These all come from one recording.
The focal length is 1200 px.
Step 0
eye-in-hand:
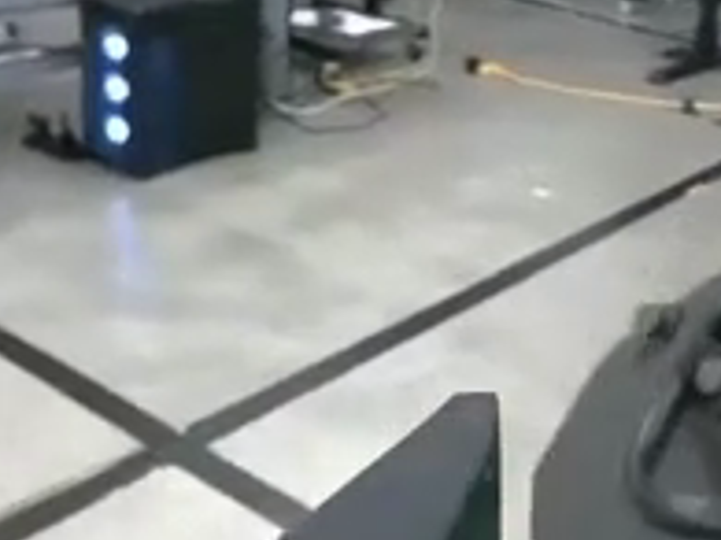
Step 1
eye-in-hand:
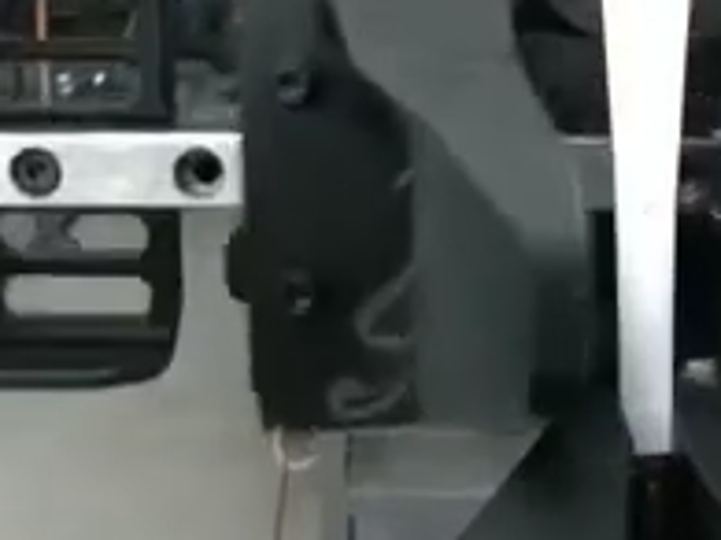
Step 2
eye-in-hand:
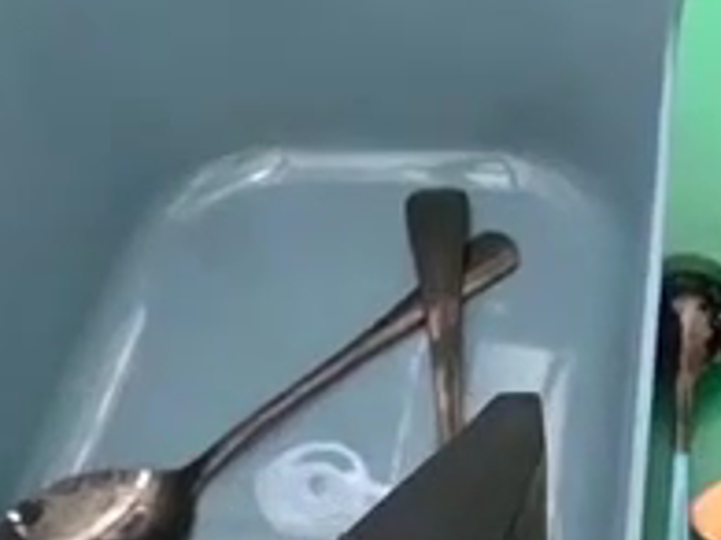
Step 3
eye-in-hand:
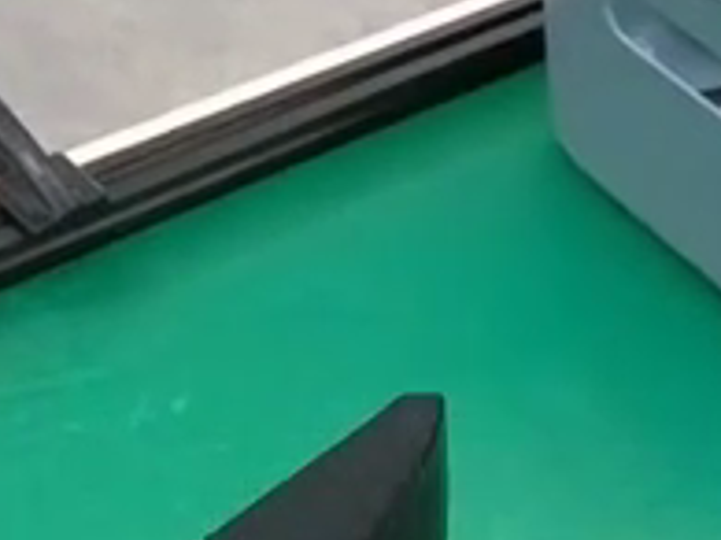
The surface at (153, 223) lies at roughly 1.3 feet from the camera.
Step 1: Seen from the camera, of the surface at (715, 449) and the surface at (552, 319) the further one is the surface at (552, 319).
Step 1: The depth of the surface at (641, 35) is 0.3 feet.
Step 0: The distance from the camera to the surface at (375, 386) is 7.9 feet.
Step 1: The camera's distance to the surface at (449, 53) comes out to 0.5 feet.
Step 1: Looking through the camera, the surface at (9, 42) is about 0.5 feet away.
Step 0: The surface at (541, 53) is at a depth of 15.0 feet.
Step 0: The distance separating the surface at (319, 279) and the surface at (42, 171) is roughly 3.1 feet.
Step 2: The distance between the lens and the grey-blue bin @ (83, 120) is 1.2 feet.
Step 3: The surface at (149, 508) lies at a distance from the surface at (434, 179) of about 0.5 feet.
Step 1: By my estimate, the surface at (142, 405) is 9.4 feet from the camera.
